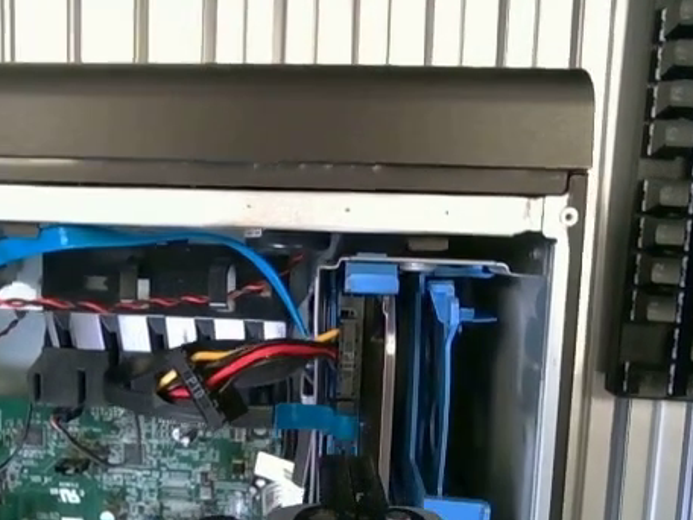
the depth at the disk near [382, 348], in centimetres?
19.5
What is the true 3D distance from the spot at pixel [300, 15] to the disk near [382, 348], in centimetres?
22.9
What's the distance from my viewpoint to the spot at pixel [158, 440], in centimetres?
32.7
how much farther is the spot at pixel [18, 335] compared to the spot at pixel [190, 76]
Give it in centimetres.
16.7
What distance separates the spot at pixel [55, 114] from the camera, in centimetres?
17.1
Let me know the depth of the spot at pixel [391, 136]. Give it in centimetres.
17.1
Say how far the spot at pixel [391, 136] is from the spot at pixel [190, 76]. Give it in centimetres.
6.0
